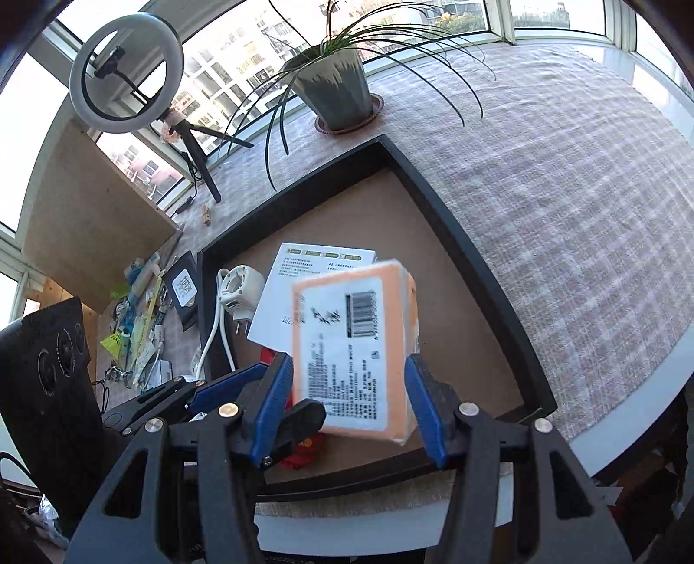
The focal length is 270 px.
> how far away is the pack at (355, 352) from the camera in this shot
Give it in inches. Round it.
Around 7 inches.
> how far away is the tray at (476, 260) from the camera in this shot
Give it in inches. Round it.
Around 8 inches.
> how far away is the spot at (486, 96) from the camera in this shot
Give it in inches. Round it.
Around 13 inches.
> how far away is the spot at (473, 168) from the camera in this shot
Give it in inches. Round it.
Around 11 inches.
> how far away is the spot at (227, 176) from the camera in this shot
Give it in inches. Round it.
Around 20 inches.
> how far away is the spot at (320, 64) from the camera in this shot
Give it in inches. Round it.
Around 11 inches.
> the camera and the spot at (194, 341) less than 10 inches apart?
Nope.
